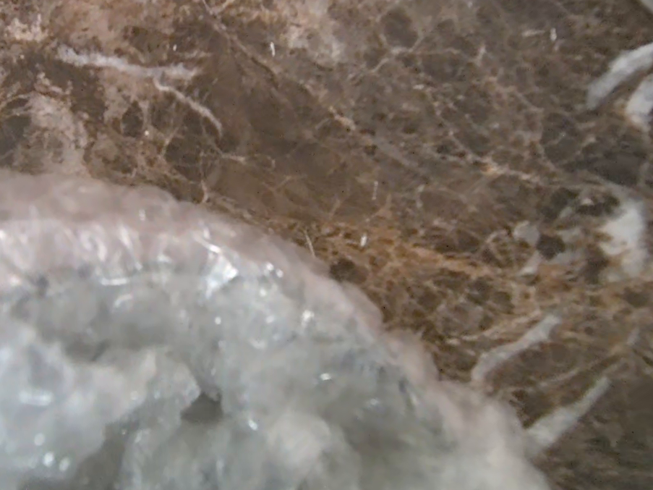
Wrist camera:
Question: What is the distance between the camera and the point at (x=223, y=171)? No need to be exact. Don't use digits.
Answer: thirteen centimetres

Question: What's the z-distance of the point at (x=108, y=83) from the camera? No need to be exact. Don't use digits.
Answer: fourteen centimetres

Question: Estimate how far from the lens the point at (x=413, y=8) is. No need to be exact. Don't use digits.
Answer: thirteen centimetres

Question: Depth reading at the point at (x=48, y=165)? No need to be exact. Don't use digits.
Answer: fourteen centimetres

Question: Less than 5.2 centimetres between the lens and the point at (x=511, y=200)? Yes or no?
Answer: no

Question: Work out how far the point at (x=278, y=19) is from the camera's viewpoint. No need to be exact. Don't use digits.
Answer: thirteen centimetres

